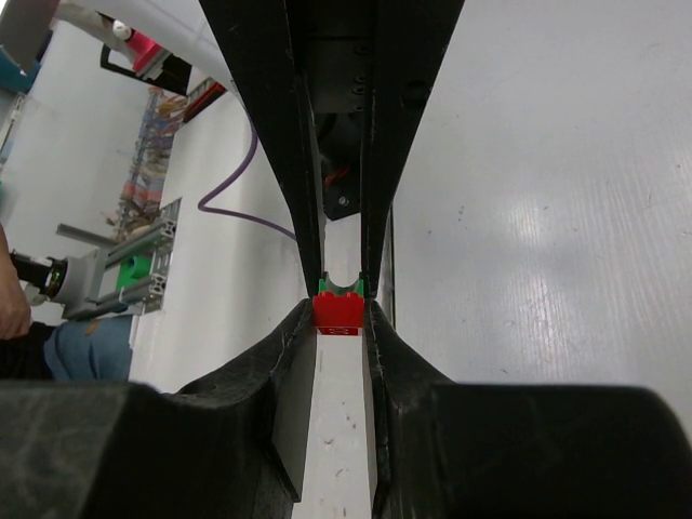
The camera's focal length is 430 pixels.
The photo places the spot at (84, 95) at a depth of 2198 mm.
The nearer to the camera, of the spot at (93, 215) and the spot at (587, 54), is the spot at (587, 54).
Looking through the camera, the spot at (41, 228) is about 1834 mm away.
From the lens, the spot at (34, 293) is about 942 mm away.
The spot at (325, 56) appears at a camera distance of 116 mm.
